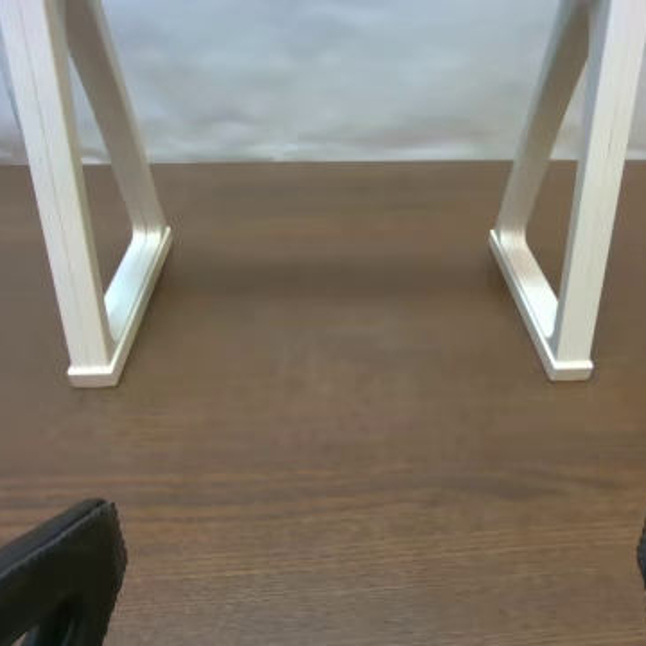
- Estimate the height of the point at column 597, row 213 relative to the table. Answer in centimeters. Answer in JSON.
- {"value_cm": 10.2}
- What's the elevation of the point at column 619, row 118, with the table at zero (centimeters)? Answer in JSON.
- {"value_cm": 15.0}
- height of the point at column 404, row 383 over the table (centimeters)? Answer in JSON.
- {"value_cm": 0.0}
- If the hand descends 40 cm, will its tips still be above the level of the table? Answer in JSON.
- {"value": false}
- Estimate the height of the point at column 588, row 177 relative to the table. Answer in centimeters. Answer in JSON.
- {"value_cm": 12.1}
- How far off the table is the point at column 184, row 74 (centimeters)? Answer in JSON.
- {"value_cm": 8.4}
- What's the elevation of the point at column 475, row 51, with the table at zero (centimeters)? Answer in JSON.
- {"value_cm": 10.7}
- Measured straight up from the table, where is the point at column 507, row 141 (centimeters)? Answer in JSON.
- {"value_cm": 1.9}
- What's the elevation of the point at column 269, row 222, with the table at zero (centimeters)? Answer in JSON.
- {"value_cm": 0.0}
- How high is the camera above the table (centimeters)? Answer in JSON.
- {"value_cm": 25.0}
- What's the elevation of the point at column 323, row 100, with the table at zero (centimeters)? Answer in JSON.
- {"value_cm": 6.0}
